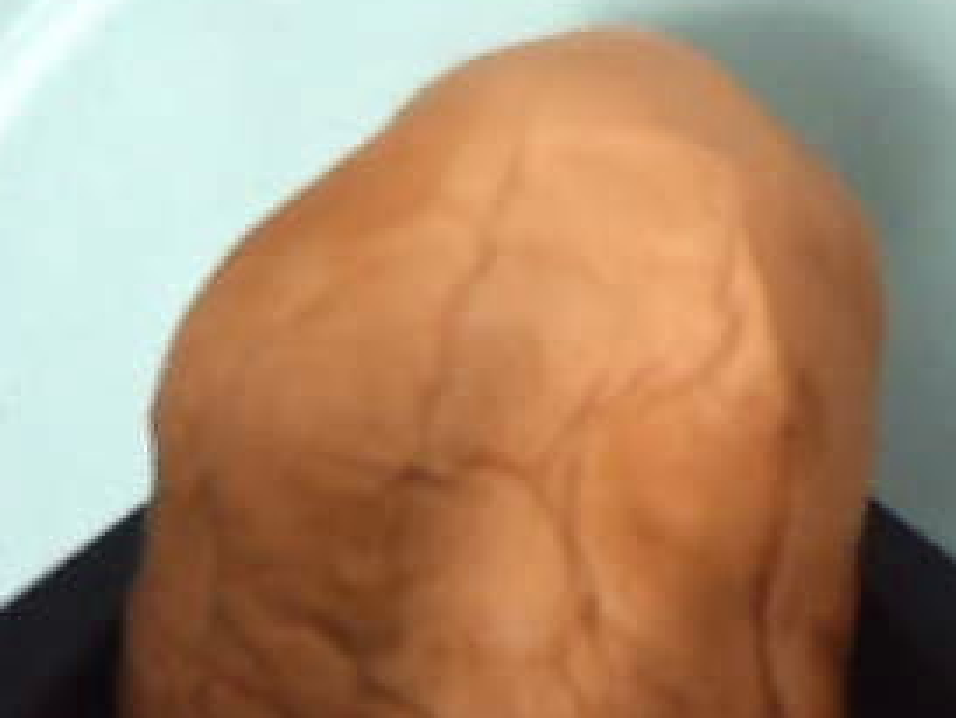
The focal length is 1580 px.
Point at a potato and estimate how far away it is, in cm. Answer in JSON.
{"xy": [495, 600], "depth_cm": 8.5}
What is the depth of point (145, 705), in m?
0.091
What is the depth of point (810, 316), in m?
0.097
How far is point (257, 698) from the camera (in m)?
0.086
